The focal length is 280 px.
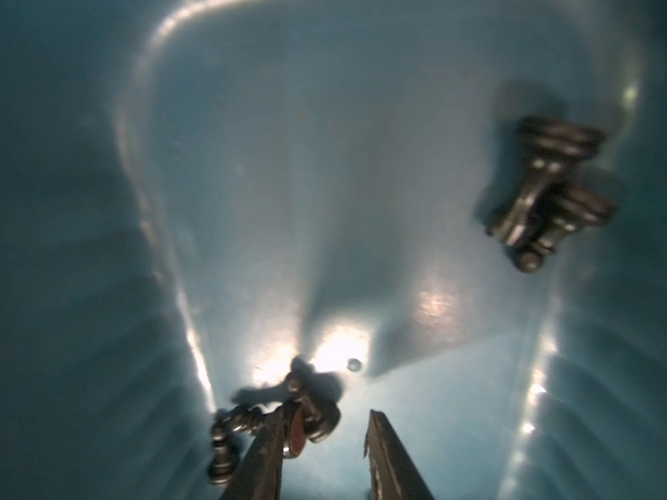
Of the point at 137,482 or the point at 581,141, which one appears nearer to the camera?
the point at 581,141

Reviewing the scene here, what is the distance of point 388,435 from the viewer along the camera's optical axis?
3.02 inches

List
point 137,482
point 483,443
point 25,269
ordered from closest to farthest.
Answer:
point 25,269
point 137,482
point 483,443

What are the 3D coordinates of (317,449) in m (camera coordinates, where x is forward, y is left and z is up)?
(0.123, 0.008, -0.086)

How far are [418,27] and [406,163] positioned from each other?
0.100 feet

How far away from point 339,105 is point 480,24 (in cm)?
3.8

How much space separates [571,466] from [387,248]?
0.302 feet

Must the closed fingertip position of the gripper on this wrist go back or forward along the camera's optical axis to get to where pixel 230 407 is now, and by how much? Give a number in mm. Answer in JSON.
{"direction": "forward", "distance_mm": 30}

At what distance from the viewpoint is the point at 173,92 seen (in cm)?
8.5

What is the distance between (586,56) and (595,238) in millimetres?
43

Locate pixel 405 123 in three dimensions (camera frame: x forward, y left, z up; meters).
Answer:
(0.082, -0.020, 0.033)

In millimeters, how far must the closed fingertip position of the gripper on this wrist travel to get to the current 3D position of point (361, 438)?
39

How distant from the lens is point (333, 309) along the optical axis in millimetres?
101

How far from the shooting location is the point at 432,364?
0.104 m

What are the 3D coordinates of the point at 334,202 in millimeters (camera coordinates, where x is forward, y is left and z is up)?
(91, 0, 14)

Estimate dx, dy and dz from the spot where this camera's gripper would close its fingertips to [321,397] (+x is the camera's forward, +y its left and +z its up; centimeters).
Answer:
(2.3, 0.1, -0.1)

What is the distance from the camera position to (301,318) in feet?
0.340

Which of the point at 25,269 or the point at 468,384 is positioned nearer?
the point at 25,269

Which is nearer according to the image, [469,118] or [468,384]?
[469,118]

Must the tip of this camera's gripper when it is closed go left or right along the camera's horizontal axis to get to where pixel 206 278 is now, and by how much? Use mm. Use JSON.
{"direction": "left", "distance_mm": 44}

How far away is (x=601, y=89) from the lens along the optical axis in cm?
7.3

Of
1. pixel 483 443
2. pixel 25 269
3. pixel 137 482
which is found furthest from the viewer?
pixel 483 443

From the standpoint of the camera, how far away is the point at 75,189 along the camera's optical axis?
7.4 centimetres

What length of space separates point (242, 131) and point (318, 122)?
2.3cm

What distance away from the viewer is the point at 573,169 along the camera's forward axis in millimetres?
78

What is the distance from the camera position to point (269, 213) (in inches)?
3.69

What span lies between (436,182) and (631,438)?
0.082 meters
